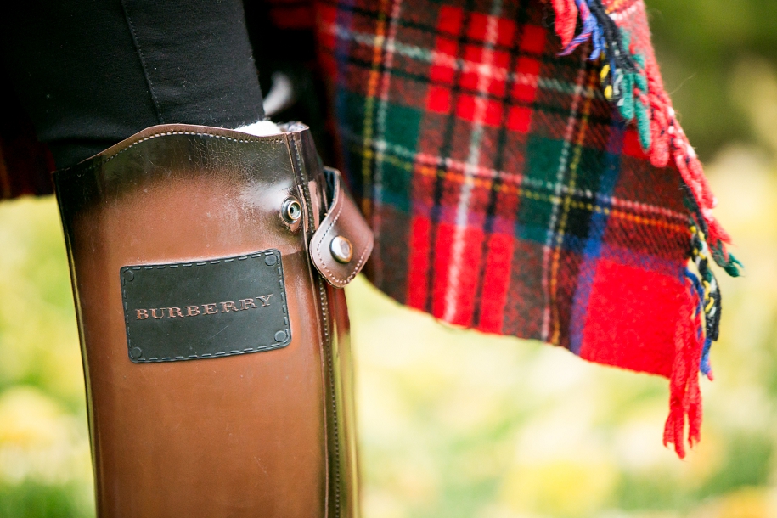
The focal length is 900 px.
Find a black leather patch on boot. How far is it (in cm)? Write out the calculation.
Position in the image: (205, 307)
Endpoints: (125, 316), (284, 299)
Span in pixels = √((284 - 125)² + (316 - 299)²) = 160 px
Physical span ≈ 7.6 cm
Distance = focal length × physical span / span in pixels = 900 × 7.6 / 160 = 42.8 cm
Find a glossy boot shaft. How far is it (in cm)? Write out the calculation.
Position in the image: (205, 301)
Endpoints: (191, 127), (239, 515)
Span in pixels = √((239 - 191)² + (515 - 127)²) = 391 px
Physical span ≈ 18.7 cm
Distance = focal length × physical span / span in pixels = 900 × 18.7 / 391 = 43.0 cm
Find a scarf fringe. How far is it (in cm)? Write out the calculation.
Position in the image: (687, 371)
Endpoints: (680, 458), (694, 274)
Span in pixels = √((694 - 680)² + (458 - 274)²) = 185 px
Physical span ≈ 9.6 cm
Distance = focal length × physical span / span in pixels = 900 × 9.6 / 185 = 46.7 cm
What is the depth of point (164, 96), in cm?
42.1
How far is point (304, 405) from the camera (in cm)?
44.1
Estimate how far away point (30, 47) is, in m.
0.426
